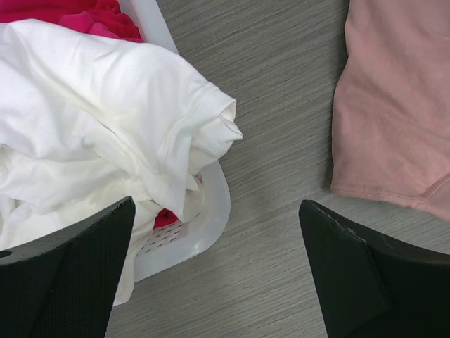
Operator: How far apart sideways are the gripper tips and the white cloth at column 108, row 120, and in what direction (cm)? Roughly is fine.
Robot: Left 8 centimetres.
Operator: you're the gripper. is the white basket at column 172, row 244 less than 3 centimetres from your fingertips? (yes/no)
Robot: No.
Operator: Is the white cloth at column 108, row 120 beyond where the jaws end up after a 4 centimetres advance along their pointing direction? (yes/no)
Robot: Yes.
